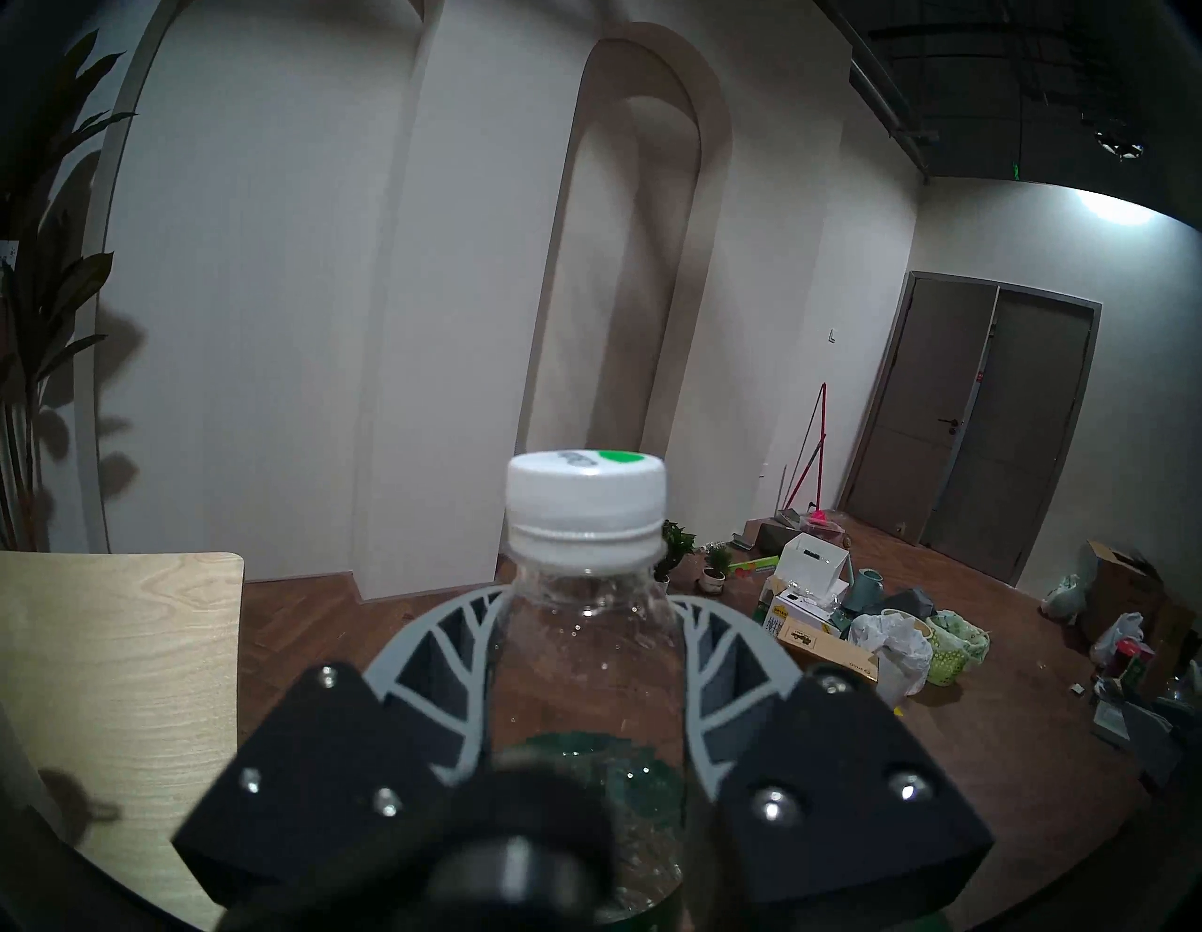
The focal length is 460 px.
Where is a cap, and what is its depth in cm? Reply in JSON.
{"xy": [582, 509], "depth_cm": 8.7}
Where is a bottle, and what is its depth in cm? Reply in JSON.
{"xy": [586, 648], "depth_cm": 8.8}
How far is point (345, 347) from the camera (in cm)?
139.9
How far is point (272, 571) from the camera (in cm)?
146.1
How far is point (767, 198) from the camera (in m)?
2.044
